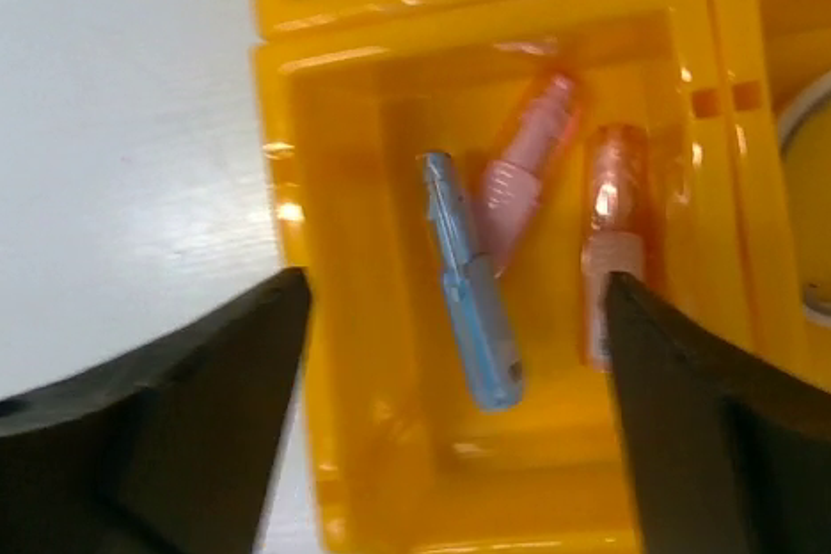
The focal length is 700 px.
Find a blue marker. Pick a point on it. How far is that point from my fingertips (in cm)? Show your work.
Where the fingertips would meet: at (453, 287), depth ≈ 14.9 cm
Blue marker: at (478, 318), depth ≈ 22.8 cm
Ahead = object depth − fingertip depth = 22.8 − 14.9 = 7.9 cm
Right of the fingertips ≈ 0.5 cm
Down from the fingertips ≈ 2.0 cm
Total distance = √(ahead² + right² + down²) = √(7.9² + 0.5² + 2.0²) = 8.2 cm
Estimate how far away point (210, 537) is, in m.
0.107
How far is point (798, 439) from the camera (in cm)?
6.9
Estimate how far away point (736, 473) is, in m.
0.086
